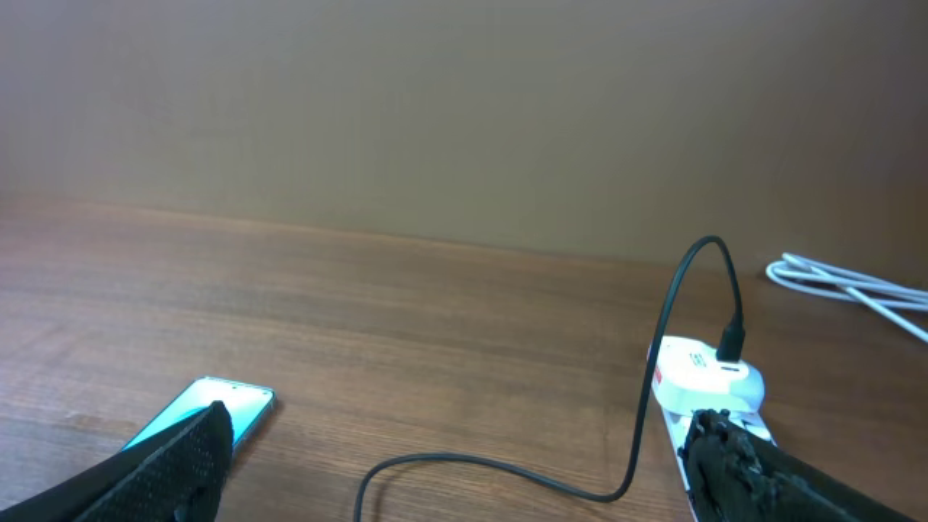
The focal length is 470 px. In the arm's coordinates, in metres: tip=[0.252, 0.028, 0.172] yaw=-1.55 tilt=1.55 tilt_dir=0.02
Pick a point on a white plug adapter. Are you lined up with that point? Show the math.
White plug adapter: at (701, 383)
Going straight down, the gripper lands: below the image
Gap right in the image ~ 0.175 m
Gap up in the image ~ 0.184 m
Image right, in the arm's axes = (cos(yaw), sin(yaw)) = (cos(-1.55), sin(-1.55)) = (0.021, -1.000)
Image up, in the arm's axes = (-sin(yaw), cos(yaw)) = (1.000, 0.021)
Move = gap right * image right + gap up * image up = 0.175 * (0.021, -1.000) + 0.184 * (1.000, 0.021) = (0.188, -0.171) m
Goal = tip + move = (0.252, 0.028) + (0.188, -0.171) = (0.440, -0.143) m
Distance to move = sqrt(0.188**2 + (-0.171)**2) = 0.254 m
Lined up (within 0.02 m)? 0.254 >= 0.02, so no
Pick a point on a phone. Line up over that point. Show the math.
Phone: at (247, 399)
Going straight down, the gripper lands: below the image
Gap right in the image ~ -0.146 m
Gap up in the image ~ 0.196 m
Image right, in the arm's axes = (cos(yaw), sin(yaw)) = (cos(-1.55), sin(-1.55)) = (0.021, -1.000)
Image up, in the arm's axes = (-sin(yaw), cos(yaw)) = (1.000, 0.021)
Move = gap right * image right + gap up * image up = -0.146 * (0.021, -1.000) + 0.196 * (1.000, 0.021) = (0.193, 0.150) m
Goal = tip + move = (0.252, 0.028) + (0.193, 0.150) = (0.445, 0.178) m
Distance to move = sqrt(0.193**2 + 0.150**2) = 0.244 m
Lined up before the move (within 0.02 m)? 0.244 >= 0.02, so no
